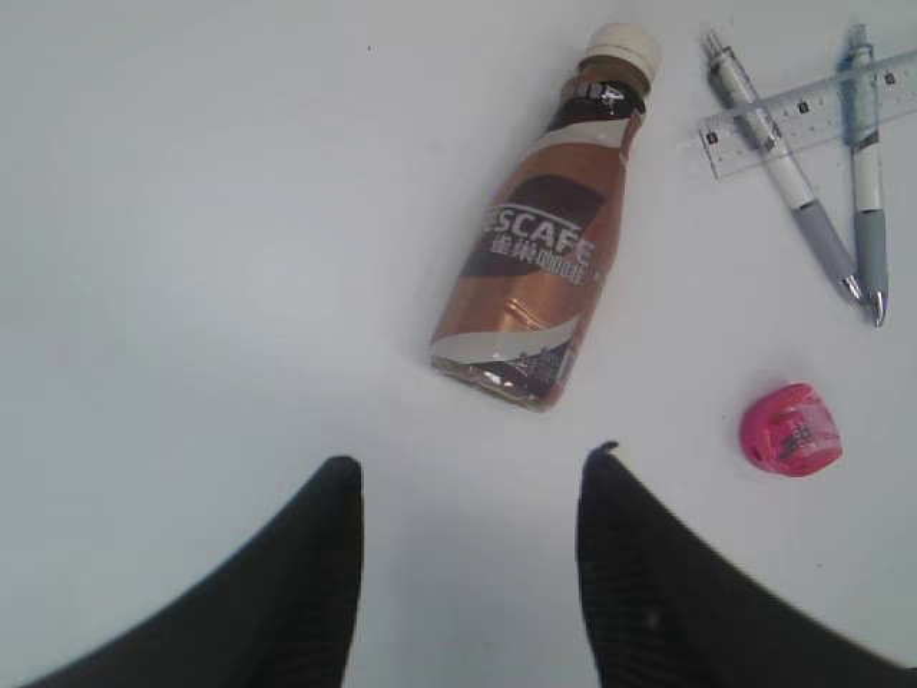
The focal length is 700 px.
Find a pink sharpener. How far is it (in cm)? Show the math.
Pixel: (791, 437)
Edges: (748, 455), (830, 414)
Size in the image = sqrt((830 - 748)**2 + (455 - 414)**2) = 92 px
Actual size ~ 4.1 cm
Depth = focal length * actual size / size in the image = 700 * 4.1 / 92 = 31.2 cm
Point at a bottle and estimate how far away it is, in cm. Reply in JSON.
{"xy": [507, 337], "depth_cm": 26.3}
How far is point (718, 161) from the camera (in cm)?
34.0
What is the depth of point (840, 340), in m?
0.345
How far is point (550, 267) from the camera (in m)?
0.267
